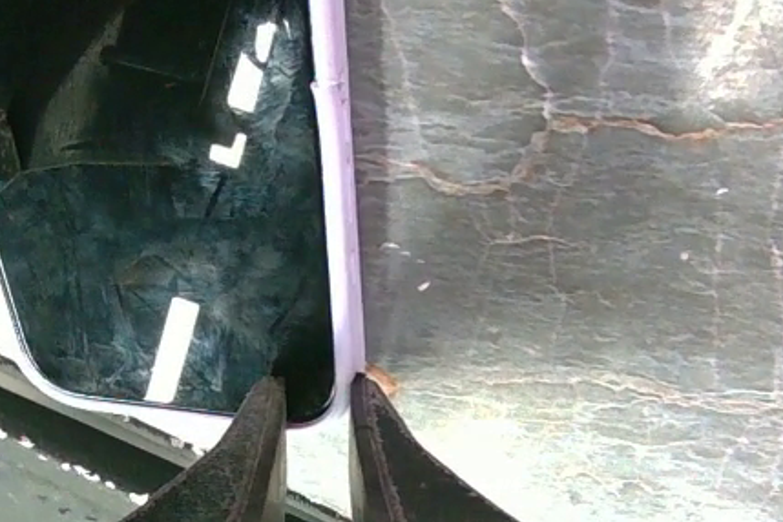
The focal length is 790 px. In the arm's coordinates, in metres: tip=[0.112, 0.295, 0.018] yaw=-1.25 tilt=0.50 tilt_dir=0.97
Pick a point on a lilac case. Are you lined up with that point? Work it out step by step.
Lilac case: pixel (194, 426)
Spot straight below the gripper: (322, 390)
Error right in the image ≈ -0.034 m
Error up in the image ≈ -0.022 m
Image right, in the arm's axes = (cos(yaw), sin(yaw)) = (cos(-1.25), sin(-1.25)) = (0.315, -0.949)
Image up, in the arm's axes = (-sin(yaw), cos(yaw)) = (0.949, 0.315)
Move = error right × image right + error up × image up = -0.034 × (0.315, -0.949) + (-0.022) × (0.949, 0.315) = (-0.032, 0.025) m
Target = tip + move = (0.112, 0.295) + (-0.032, 0.025) = (0.080, 0.320) m
Length of the move = √((-0.032)² + 0.025²) = 0.041 m
Lined up (within 0.02 m)? 0.041 ≥ 0.02, so no
